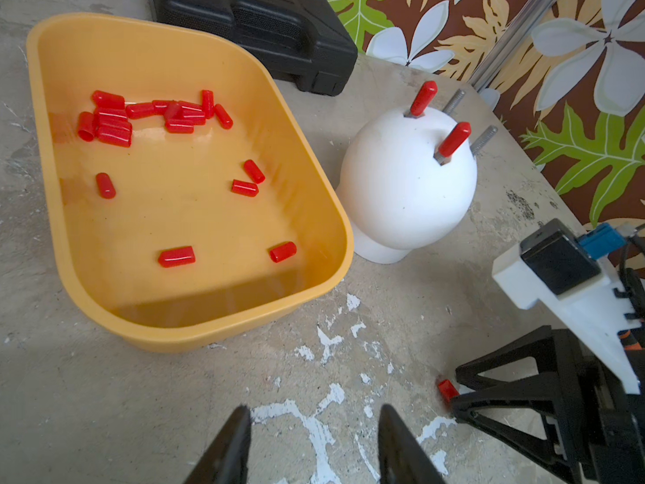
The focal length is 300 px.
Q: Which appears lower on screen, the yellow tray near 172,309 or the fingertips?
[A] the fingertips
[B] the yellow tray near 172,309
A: [A] the fingertips
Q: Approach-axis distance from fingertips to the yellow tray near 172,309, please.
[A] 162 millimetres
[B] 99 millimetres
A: [B] 99 millimetres
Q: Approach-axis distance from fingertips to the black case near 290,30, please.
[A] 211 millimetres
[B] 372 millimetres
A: [B] 372 millimetres
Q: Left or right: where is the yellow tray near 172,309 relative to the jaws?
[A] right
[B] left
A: [B] left
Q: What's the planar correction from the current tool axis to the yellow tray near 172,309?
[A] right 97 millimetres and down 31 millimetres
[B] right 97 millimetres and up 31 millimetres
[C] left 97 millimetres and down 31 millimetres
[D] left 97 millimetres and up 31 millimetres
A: [C] left 97 millimetres and down 31 millimetres
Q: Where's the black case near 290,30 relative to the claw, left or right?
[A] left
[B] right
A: [A] left
